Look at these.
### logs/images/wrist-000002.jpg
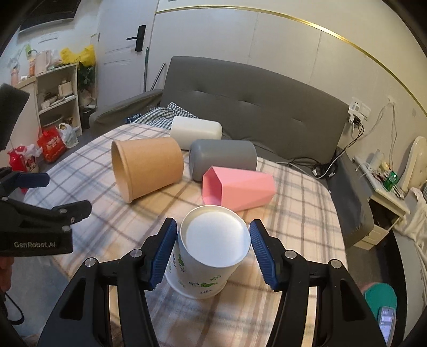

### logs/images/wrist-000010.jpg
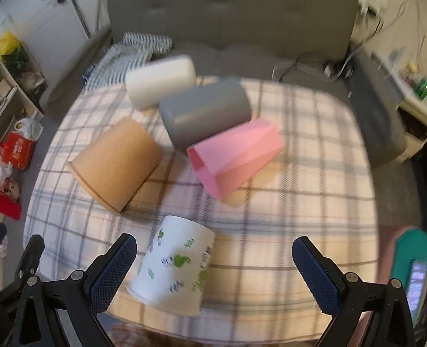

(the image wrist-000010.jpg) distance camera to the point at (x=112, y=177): 16.9cm
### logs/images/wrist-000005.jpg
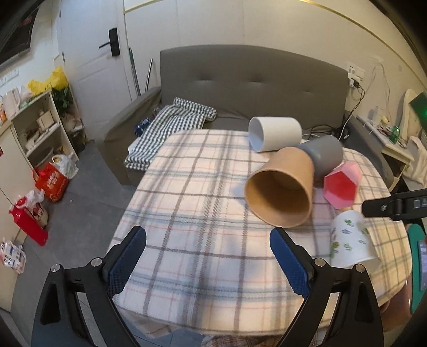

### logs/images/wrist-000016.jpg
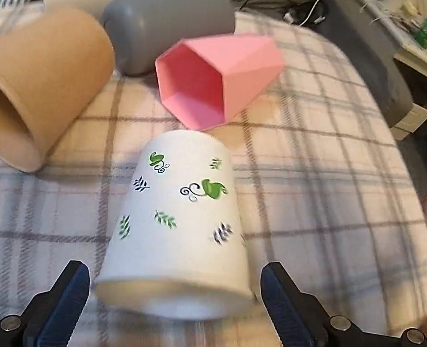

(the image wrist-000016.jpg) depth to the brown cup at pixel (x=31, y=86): 11.8cm
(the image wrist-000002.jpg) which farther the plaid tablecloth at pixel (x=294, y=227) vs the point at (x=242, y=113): the point at (x=242, y=113)
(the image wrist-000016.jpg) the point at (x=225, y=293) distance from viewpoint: 10.0cm
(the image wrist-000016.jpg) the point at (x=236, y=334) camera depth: 14.8cm
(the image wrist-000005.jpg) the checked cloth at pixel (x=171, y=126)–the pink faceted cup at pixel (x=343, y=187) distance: 73.1cm
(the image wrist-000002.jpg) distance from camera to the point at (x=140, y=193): 20.1cm
